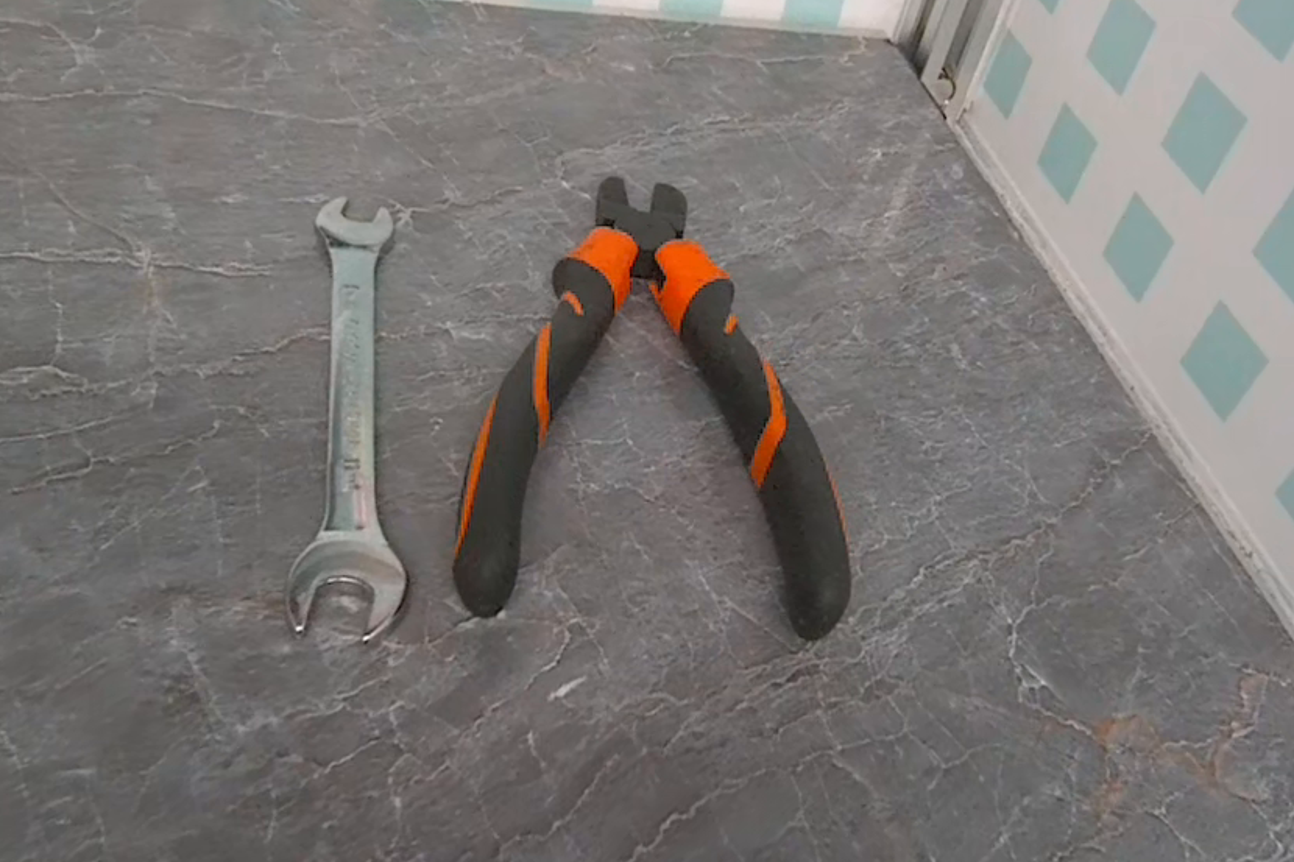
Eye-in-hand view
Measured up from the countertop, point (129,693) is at 0 cm.
